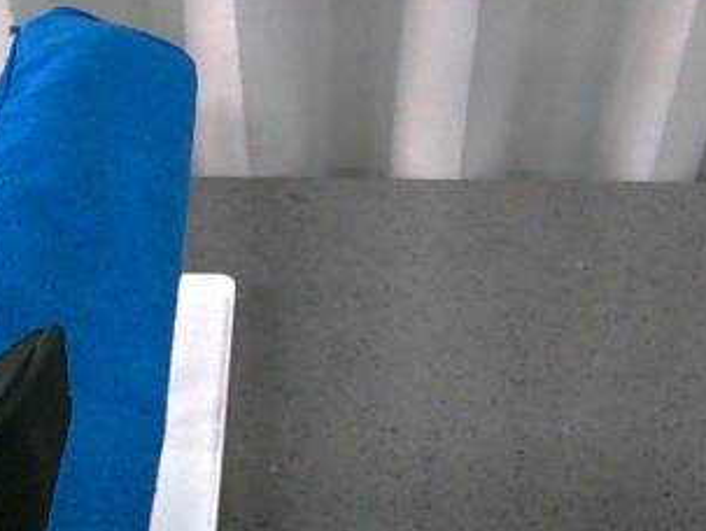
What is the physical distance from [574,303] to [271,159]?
235mm

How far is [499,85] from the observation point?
63.5 cm

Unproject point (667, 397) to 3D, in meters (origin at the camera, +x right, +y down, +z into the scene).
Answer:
(0.167, 0.069, 0.501)

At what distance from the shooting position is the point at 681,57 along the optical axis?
0.61 metres

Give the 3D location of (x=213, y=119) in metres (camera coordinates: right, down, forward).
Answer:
(-0.096, -0.101, 0.636)

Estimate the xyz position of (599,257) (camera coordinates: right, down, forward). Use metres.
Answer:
(0.158, -0.006, 0.599)

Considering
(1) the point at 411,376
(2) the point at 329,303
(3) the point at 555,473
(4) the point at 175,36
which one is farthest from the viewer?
(4) the point at 175,36

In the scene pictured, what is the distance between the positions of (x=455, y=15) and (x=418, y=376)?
23.6 centimetres

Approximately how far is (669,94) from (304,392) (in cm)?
33.7

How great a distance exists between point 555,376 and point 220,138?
0.932 feet

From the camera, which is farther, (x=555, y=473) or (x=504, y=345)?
(x=504, y=345)

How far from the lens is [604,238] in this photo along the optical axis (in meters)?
0.62

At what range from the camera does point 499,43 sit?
61.1 cm

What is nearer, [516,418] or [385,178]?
[516,418]

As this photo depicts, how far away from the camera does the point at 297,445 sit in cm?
46.4

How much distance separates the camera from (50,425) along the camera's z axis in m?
0.10

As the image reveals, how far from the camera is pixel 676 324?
54.9 centimetres

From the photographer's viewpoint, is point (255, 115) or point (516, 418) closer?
point (516, 418)

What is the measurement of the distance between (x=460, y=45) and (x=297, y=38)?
0.11m

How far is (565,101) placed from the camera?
2.201 feet

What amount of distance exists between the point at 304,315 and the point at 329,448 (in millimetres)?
98

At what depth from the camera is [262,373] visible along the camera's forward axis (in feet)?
1.65

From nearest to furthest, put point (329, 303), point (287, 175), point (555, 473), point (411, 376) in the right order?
point (555, 473)
point (411, 376)
point (329, 303)
point (287, 175)
